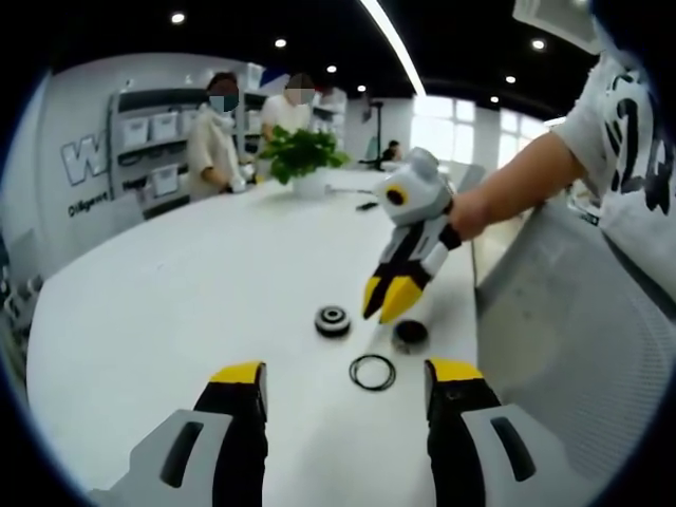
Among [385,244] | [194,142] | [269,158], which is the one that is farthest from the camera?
[194,142]

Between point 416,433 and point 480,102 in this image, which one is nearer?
point 416,433

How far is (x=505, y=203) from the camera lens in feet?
0.808

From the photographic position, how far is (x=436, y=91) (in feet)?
12.290

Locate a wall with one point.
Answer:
(90, 158)

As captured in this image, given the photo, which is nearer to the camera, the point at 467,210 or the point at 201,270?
the point at 467,210

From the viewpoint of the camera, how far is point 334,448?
0.134m

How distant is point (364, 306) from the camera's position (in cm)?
24.0

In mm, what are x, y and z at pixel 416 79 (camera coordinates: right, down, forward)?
(1386, -3387, 3058)

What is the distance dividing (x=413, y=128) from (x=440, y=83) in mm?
1316

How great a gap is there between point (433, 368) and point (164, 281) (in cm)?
45.3

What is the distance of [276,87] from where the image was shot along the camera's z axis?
108.31 inches

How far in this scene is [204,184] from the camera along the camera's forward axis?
40.20 inches

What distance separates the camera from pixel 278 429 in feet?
0.477

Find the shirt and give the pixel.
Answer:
[634,116]

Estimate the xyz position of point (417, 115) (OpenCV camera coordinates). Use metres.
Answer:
(1.712, -3.304, 4.187)

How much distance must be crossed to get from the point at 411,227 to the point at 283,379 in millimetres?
224

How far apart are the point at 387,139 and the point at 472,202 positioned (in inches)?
207.32

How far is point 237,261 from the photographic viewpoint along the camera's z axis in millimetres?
407
